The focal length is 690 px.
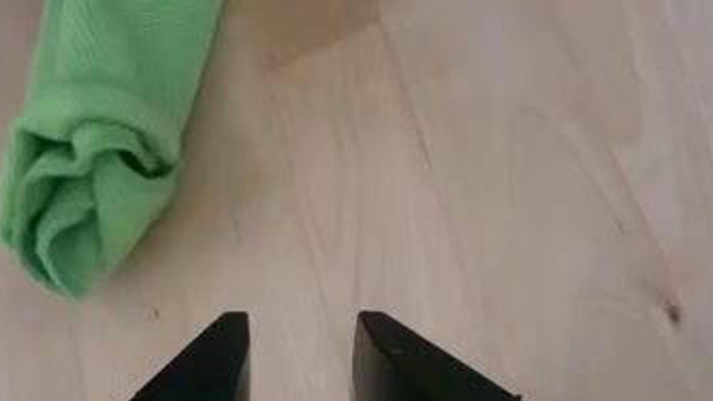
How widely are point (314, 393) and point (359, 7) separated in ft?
0.419

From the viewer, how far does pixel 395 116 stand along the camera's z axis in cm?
22.5

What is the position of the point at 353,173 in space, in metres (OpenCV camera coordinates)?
(-0.002, -0.008, 0.225)

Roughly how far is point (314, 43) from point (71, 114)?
0.086m

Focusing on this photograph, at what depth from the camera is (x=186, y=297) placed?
0.767 feet

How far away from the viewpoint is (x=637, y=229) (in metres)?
0.194

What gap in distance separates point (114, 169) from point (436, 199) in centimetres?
10.2

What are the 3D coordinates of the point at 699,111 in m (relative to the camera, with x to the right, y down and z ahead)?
(0.087, -0.022, 0.197)

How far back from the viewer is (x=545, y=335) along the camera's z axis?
19.5cm

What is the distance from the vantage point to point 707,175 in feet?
0.632

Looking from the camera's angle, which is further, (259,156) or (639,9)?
(259,156)

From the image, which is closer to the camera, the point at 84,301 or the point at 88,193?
the point at 88,193

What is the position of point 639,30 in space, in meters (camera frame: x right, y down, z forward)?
(0.076, -0.046, 0.207)

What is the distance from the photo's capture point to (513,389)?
0.194m

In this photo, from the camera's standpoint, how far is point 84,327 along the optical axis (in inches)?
9.63

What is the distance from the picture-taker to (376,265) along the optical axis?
0.214 m

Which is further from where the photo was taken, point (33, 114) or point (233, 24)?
point (233, 24)

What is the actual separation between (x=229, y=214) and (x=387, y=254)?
0.058 metres

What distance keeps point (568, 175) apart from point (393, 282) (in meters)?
0.057

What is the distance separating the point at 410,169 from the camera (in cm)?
21.9

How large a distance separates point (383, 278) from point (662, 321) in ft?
0.240
